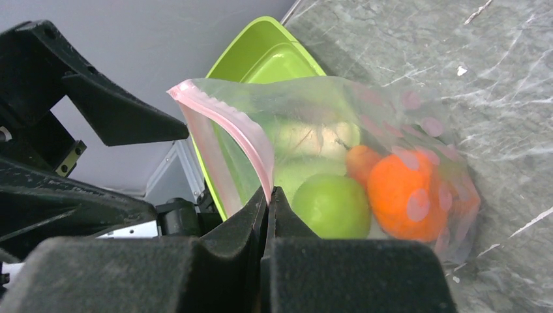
Prompt: Depth estimate for the surface at (535, 246), please. [centimeters]
Response: 29.5

Prompt: I need to know if the surface at (47, 222) is closer than 30 cm to the camera. Yes or no?
Response: Yes.

Prompt: Depth estimate for the surface at (363, 66), please. [centimeters]
Response: 45.3

